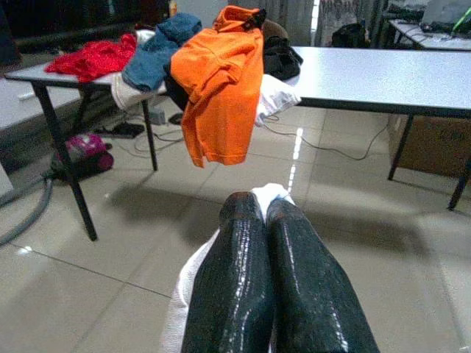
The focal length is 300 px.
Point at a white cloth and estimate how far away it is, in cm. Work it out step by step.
Pixel: (278, 95)
Opposite edges: (259, 99), (294, 105)
Apparent size = √((294 − 259)² + (105 − 99)²) = 36 px
Actual size ≈ 8.5 cm
Depth = focal length × actual size / apparent size = 300 × 8.5 / 36 = 70.8 cm
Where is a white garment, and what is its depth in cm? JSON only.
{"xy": [277, 190], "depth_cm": 9.8}
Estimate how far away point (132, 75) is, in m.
0.740
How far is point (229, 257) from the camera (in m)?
0.066
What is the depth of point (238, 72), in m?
0.688
